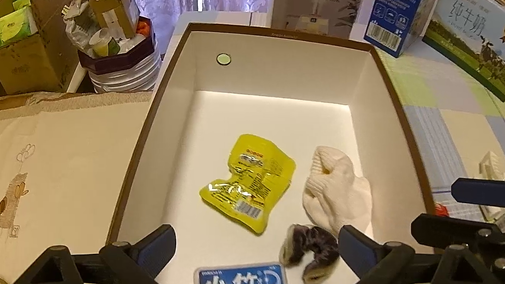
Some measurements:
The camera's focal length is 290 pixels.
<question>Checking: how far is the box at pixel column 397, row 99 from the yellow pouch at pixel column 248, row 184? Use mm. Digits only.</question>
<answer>189</answer>
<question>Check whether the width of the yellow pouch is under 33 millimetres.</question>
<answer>No.</answer>
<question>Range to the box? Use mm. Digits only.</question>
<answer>282</answer>
